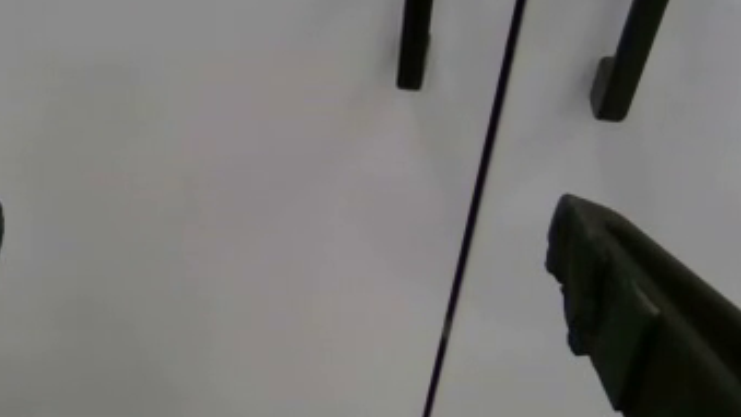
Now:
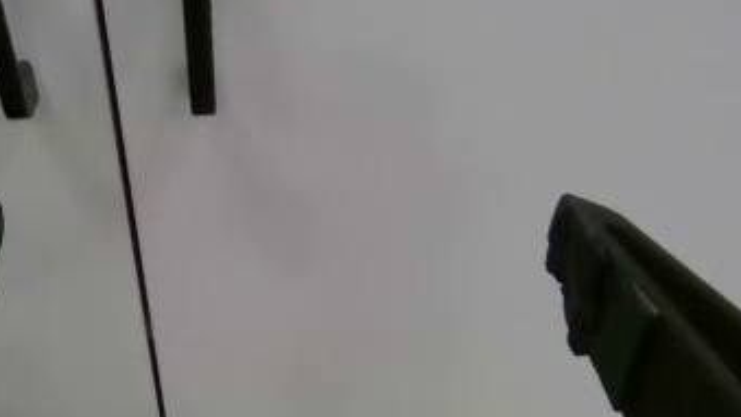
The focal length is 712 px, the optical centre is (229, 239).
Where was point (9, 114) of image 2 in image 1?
[400, 84]
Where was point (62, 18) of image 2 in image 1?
out of view
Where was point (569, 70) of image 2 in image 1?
out of view
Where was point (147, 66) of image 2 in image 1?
[552, 59]
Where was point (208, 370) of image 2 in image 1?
[492, 382]
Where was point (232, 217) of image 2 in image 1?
hidden
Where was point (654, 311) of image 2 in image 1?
on the gripper
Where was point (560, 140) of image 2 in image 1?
out of view
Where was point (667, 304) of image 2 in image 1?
on the gripper
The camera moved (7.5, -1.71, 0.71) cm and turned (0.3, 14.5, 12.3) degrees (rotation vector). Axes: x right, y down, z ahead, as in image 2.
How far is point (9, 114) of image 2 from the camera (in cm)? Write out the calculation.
In image 1: (400, 84)
Lens distortion: small
Without the rotation = (400, 84) rotated by (-0.3, -14.5, -12.3) degrees = (182, 78)
Parallax in x = 182 - 9 = 173 px
Pixels from centre = 182 - 229 = -47 px
Depth = (focal length * move right - pixels from centre * move ahead) / parallax = (712 * 7.5 - (-47) * 0.71) / 173 = (5340 - (-33.37)) / 173 = 5373.37 / 173 = 31.1 cm
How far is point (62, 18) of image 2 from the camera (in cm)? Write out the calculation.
In image 1: out of view, so can't triangulate
Depth ~ 29.5 cm
